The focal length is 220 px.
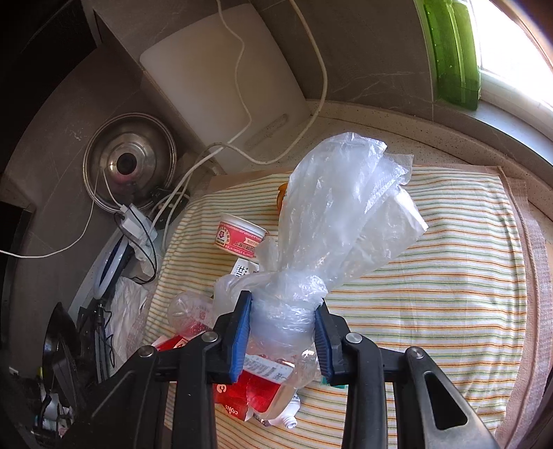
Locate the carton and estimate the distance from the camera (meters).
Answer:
[249, 392], 0.145 meters

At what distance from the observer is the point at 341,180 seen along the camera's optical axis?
112mm

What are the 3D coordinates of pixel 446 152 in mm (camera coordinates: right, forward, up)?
(299, 279, 136)

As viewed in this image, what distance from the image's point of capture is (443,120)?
0.252 m

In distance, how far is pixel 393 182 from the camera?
10.9cm

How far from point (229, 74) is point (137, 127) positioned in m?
0.316

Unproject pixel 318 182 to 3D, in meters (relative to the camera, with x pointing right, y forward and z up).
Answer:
(0.023, 0.118, 0.024)

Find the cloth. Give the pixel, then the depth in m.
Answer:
(451, 277), 0.164 m

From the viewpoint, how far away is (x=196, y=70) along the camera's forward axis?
315 millimetres

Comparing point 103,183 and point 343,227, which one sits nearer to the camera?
point 343,227

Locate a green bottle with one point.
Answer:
(451, 51)

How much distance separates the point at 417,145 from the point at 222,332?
0.419m

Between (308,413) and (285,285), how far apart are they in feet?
0.530

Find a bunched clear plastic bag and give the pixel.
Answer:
[346, 215]

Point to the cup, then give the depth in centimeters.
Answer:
(239, 235), 26.5 centimeters

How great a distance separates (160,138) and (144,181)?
0.430 feet

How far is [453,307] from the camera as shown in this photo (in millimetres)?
146

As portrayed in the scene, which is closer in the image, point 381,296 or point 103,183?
point 381,296

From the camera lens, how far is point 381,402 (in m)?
0.038

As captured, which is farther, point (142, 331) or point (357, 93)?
point (357, 93)

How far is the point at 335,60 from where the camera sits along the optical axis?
12.74 inches

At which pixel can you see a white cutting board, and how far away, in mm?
[220,85], 360 mm

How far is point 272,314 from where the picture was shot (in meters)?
0.102
